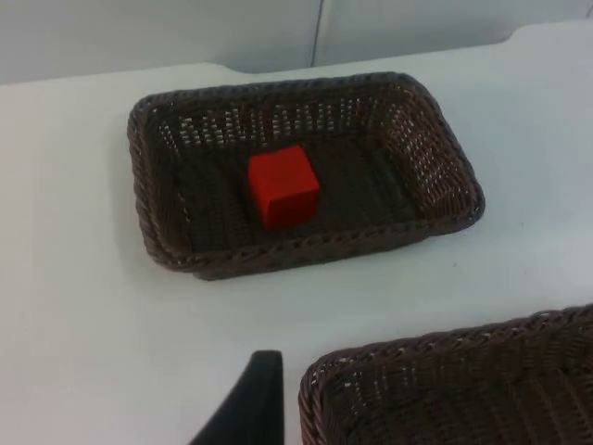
> Give the pixel coordinates of a red cube.
(283, 185)
